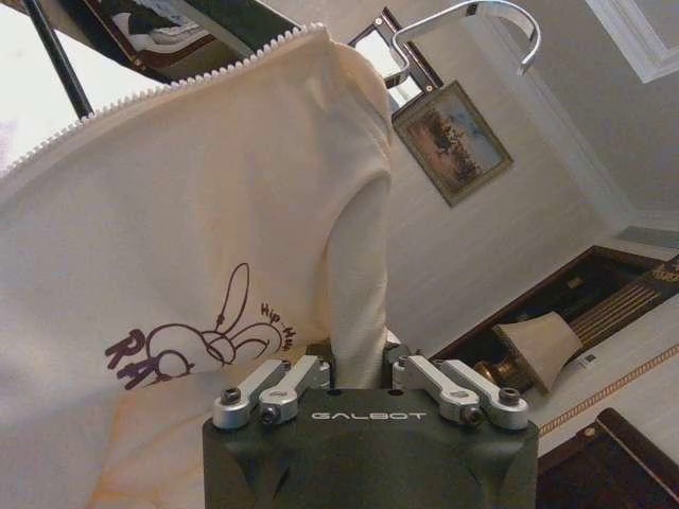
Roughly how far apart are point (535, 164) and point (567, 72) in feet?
2.390

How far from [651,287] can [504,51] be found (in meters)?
2.081

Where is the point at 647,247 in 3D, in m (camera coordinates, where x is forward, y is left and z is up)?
(2.859, -2.177, 0.068)

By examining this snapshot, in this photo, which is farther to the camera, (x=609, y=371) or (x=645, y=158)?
(x=645, y=158)

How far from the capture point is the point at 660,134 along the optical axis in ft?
8.280

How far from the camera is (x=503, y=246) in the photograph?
3516 mm

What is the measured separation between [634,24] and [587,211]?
1538mm

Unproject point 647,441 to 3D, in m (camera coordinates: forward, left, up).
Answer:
(1.565, -1.191, -0.703)

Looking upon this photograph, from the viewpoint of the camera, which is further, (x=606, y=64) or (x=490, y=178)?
(x=490, y=178)

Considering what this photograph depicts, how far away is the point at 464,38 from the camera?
3289 mm

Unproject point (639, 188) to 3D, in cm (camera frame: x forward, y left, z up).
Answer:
(309.1, -229.0, 52.1)

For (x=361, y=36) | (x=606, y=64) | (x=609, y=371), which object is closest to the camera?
(x=609, y=371)

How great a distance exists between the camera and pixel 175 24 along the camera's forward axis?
9.873 feet

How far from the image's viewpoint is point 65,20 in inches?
109.72

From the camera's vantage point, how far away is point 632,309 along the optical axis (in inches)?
93.25

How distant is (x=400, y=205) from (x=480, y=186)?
0.674m

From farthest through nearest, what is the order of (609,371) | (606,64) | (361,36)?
(361,36)
(606,64)
(609,371)

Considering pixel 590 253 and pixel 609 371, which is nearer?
pixel 609 371

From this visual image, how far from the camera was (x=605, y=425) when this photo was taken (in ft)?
5.724

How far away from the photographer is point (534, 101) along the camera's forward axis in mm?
3317

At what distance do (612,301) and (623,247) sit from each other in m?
0.773

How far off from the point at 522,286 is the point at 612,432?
1.969 m

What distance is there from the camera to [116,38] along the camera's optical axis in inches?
107.41
